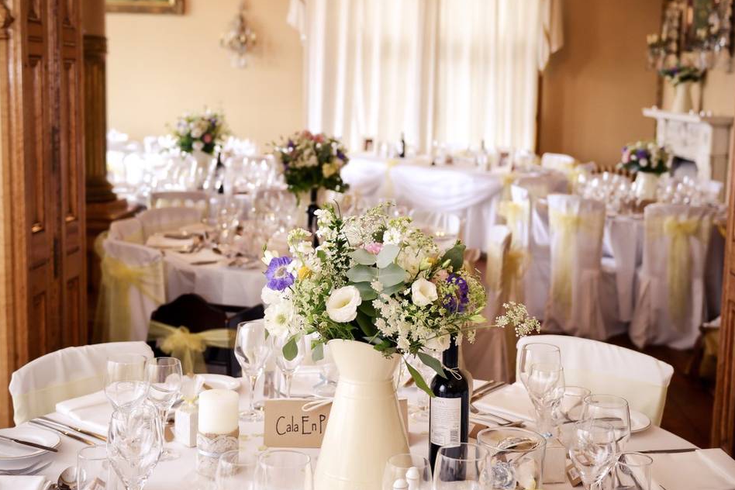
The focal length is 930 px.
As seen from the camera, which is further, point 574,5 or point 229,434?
point 574,5

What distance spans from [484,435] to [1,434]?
43.9 inches

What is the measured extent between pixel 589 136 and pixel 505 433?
9.57 m

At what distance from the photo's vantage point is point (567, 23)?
10729 mm

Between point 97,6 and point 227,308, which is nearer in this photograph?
point 227,308

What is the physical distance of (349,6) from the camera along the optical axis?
10875mm

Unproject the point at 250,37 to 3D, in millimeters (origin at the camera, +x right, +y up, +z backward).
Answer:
(-1379, 2451, -10999)

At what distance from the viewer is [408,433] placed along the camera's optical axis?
2.21 meters

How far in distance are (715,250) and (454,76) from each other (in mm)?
5605

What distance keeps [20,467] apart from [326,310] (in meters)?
0.78

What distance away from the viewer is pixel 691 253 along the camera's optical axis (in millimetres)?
5970

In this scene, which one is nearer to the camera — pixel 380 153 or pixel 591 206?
pixel 591 206

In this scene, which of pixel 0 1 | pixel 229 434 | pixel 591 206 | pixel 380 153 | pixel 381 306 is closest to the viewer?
pixel 381 306

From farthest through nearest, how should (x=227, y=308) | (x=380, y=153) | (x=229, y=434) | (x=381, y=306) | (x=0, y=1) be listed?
(x=380, y=153) > (x=227, y=308) > (x=0, y=1) > (x=229, y=434) > (x=381, y=306)

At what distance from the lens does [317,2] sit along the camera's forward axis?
10.8m

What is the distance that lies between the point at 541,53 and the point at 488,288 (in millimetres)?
6337

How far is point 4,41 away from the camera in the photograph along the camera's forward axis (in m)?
3.32

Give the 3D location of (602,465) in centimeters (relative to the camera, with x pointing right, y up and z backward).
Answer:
(44, -41, -172)

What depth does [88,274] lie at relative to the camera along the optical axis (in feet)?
19.1

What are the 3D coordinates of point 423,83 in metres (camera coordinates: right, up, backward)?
(0.66, 1.89, -10.88)

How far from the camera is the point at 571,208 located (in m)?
6.08

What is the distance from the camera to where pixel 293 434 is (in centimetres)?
204

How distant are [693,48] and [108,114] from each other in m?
6.69
